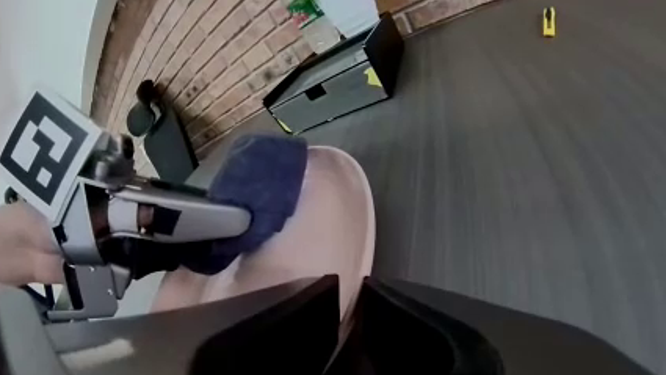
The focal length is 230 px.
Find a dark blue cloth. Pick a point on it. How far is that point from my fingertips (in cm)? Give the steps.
Where the fingertips would meet: at (338, 271), depth ≈ 10.7 cm
Dark blue cloth: at (260, 176), depth ≈ 19.9 cm
Ahead = object depth - fingertip depth = 19.9 - 10.7 = 9.2 cm
Right of the fingertips ≈ -7.4 cm
Down from the fingertips ≈ -3.9 cm
Distance = √(ahead² + right² + down²) = √(9.2² + (-7.4)² + (-3.9)²) = 12.4 cm
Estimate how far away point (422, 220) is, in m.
0.15
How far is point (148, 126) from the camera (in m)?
0.82
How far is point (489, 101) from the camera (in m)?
0.20
